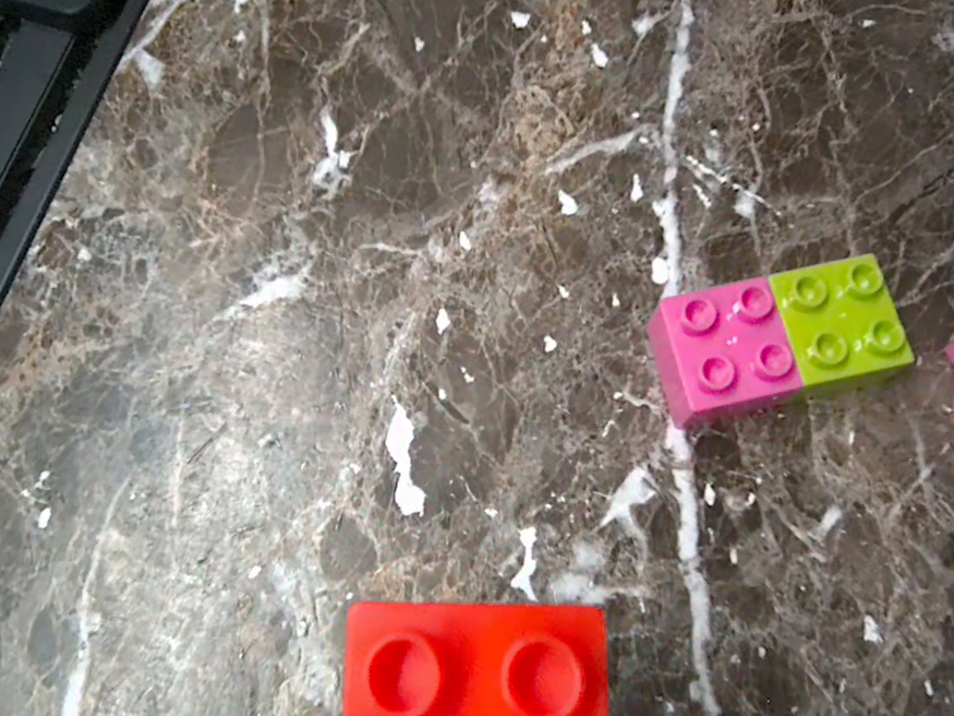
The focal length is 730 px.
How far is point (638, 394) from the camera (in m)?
0.220
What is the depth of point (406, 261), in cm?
23.4
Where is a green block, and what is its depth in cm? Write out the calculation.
Location: (848, 336)
Endpoints: (823, 265), (863, 384)
Size in the image = sqrt((863 - 823)^2 + (384 - 265)^2) = 126 px
Actual size ≈ 3.3 cm
Depth = focal length * actual size / size in the image = 730 * 3.3 / 126 = 19.1 cm
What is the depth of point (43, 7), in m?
0.255
